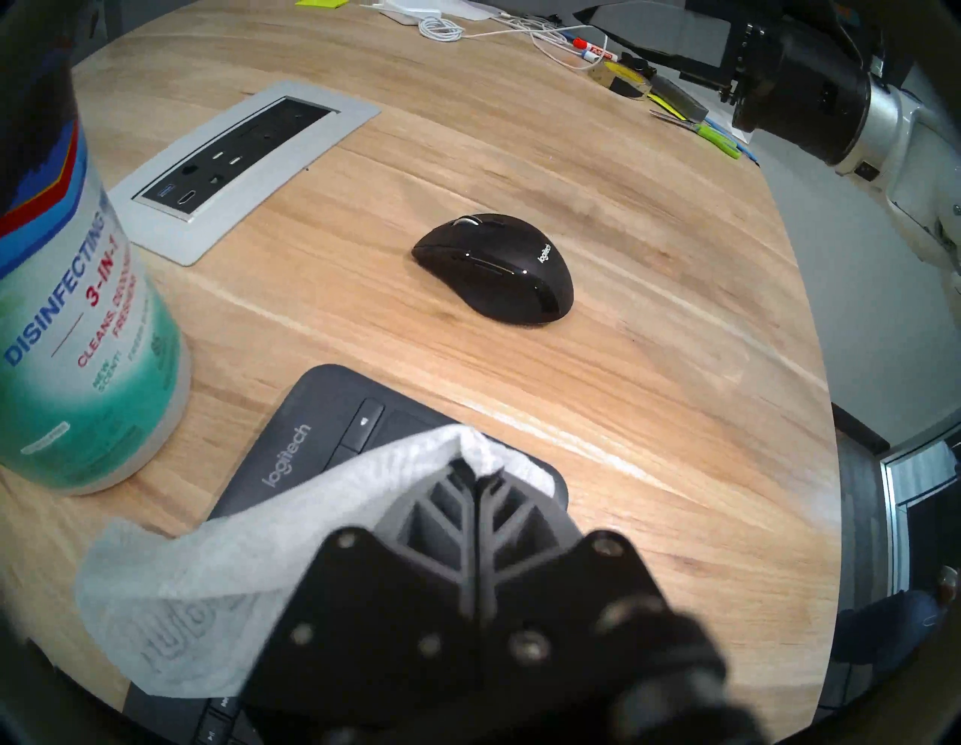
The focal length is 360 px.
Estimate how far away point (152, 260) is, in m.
0.189
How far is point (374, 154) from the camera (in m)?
0.288
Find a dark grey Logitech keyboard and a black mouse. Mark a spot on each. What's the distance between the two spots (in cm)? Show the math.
Dark grey Logitech keyboard: at (307, 436), depth ≈ 14.9 cm
Black mouse: at (497, 268), depth ≈ 20.6 cm
Difference in the image plane ≈ 11.9 cm
Depth difference = 20.6 - 14.9 = 5.7 cm
Distance = √(difference in the image plane² + depth difference²) = √(11.9² + 5.7²) = 13.2 cm
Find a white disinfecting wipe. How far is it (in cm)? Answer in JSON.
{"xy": [234, 568], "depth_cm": 11.3}
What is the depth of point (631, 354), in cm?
24.8
